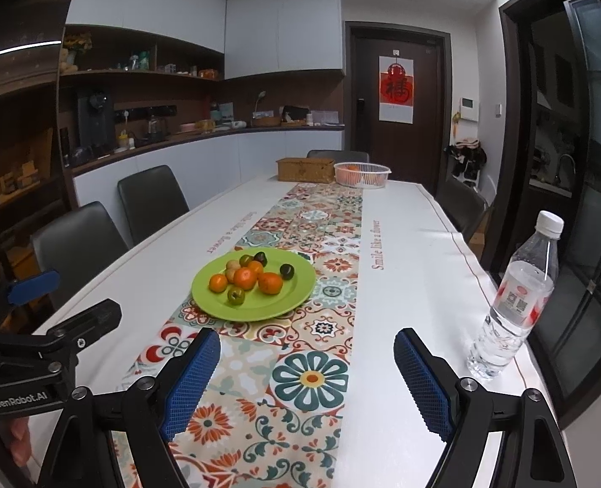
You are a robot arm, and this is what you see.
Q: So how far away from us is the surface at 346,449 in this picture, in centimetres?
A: 19.2 centimetres.
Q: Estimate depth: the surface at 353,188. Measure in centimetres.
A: 104.8 centimetres.
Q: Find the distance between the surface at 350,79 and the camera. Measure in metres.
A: 1.913 metres.
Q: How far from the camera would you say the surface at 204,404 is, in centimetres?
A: 23.9 centimetres.
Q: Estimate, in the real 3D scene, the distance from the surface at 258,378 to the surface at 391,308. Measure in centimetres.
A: 23.2 centimetres.
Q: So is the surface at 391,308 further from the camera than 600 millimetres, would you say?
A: No.
